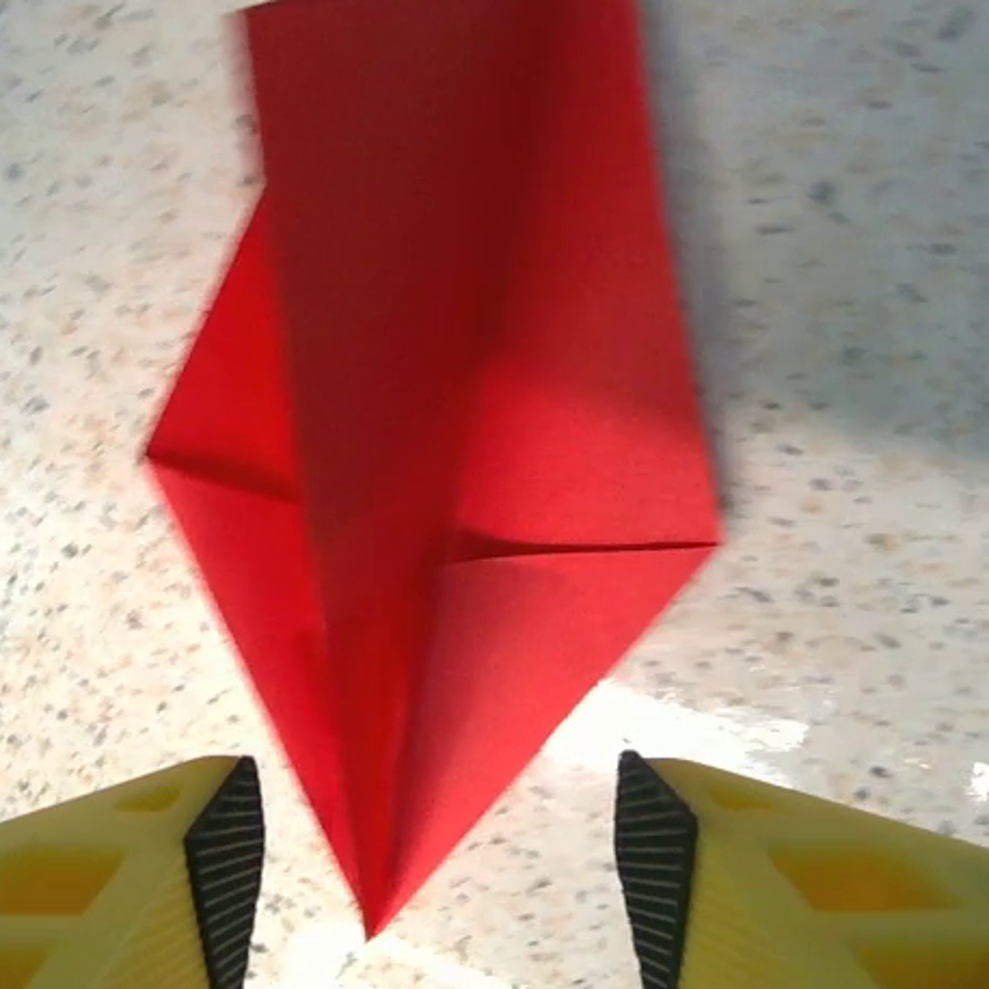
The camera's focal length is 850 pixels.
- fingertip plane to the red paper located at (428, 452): 0.069 m
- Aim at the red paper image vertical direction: up
